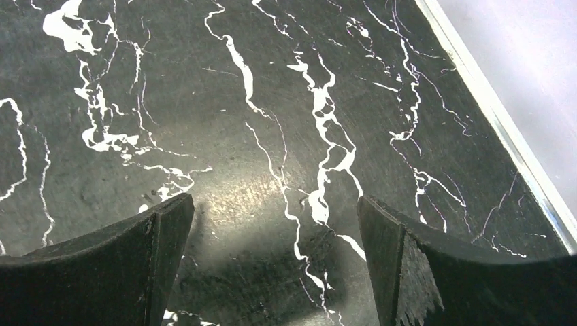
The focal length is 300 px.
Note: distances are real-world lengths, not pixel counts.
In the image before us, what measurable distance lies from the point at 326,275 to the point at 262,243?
0.042 meters

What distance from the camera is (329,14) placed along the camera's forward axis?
0.214 m

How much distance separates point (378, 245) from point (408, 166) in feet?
0.313

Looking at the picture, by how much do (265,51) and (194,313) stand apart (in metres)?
0.168

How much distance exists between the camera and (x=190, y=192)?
173 millimetres

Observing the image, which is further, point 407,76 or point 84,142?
point 407,76

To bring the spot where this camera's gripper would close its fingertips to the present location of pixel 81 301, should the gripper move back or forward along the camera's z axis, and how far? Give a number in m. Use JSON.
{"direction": "back", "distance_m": 0.080}

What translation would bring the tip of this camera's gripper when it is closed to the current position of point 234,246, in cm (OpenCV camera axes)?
(-2.4, 2.9, 2.1)

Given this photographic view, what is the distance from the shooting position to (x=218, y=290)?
164 mm

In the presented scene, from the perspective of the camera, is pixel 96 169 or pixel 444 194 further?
pixel 444 194

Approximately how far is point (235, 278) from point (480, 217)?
16.3 cm

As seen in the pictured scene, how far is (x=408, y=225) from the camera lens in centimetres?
9.9

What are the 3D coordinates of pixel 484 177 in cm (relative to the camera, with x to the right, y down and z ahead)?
(13.5, 0.8, 20.1)

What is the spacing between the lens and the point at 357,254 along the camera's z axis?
178 millimetres

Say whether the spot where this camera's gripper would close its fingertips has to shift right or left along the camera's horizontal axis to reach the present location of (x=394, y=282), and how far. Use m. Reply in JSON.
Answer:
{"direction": "right", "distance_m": 0.044}

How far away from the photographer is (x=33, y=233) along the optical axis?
0.158 metres

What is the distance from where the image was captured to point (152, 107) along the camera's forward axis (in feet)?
0.595

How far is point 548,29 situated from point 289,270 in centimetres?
23.4

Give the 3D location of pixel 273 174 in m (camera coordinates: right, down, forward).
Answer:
(-0.010, 0.005, 0.182)

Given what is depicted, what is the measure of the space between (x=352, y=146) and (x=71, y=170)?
0.169 metres

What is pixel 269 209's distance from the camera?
177 mm

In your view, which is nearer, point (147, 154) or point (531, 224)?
point (147, 154)

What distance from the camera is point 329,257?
175mm

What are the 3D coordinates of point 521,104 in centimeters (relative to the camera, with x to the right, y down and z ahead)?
(18.4, -4.9, 23.1)

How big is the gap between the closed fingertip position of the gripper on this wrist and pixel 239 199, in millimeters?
35
